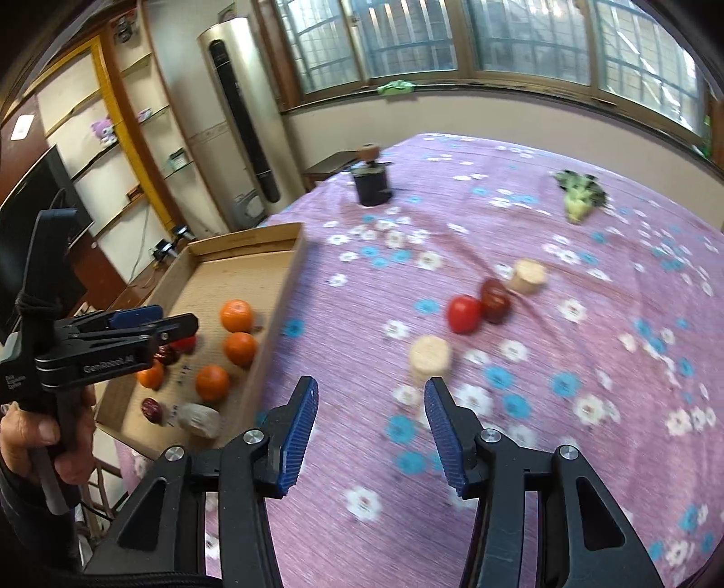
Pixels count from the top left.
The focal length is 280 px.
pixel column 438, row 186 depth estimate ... 41.2 cm.
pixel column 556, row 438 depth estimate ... 14.8 cm.
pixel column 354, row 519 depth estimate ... 14.6 cm.
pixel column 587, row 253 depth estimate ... 24.9 cm.
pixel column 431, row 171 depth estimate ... 45.9 cm.
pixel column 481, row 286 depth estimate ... 23.3 cm.
